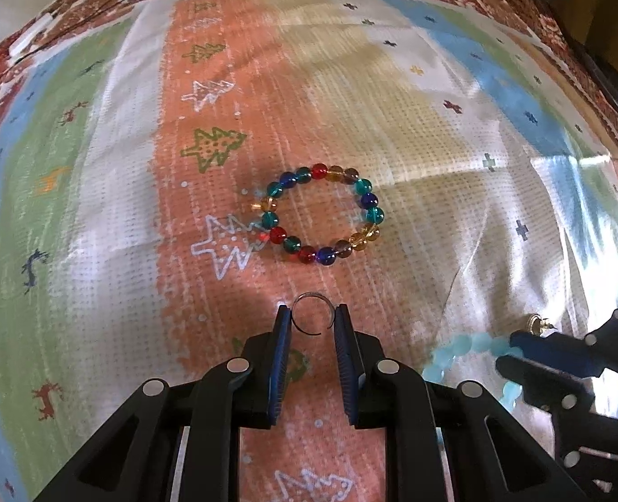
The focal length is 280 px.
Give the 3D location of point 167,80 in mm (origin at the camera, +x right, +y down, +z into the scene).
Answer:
(-124, -148, 184)

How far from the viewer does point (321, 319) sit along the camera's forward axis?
0.133 meters

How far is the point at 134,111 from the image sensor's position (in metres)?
0.170

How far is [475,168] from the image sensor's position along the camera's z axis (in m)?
0.170

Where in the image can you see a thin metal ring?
[311, 301]

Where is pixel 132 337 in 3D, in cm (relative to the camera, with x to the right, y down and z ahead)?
(-9.0, 4.4, 11.6)

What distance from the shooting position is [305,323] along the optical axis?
13.1 cm

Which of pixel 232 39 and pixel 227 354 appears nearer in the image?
pixel 227 354

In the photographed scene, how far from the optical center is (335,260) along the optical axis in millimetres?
143

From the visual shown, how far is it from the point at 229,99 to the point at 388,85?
129 millimetres

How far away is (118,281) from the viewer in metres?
0.125

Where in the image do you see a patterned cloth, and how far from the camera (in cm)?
[81,174], 14.6 cm

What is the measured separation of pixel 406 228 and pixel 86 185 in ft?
0.699

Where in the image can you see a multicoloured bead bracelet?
(323, 216)

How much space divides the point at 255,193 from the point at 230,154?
3.5 cm

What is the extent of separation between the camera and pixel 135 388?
0.106 metres

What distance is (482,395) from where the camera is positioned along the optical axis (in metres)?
0.060

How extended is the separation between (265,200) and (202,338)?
3.17 inches

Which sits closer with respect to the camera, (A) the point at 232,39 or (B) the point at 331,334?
(B) the point at 331,334

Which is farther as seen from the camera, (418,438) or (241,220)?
(241,220)
